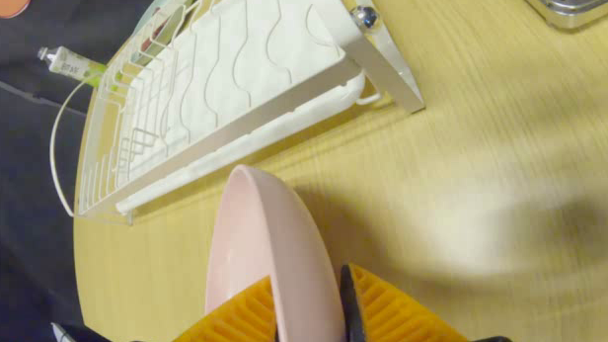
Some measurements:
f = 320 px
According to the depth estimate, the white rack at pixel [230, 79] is 13 inches from the camera.
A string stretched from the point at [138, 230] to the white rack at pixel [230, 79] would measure 11 inches.
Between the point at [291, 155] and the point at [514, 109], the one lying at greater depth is the point at [291, 155].
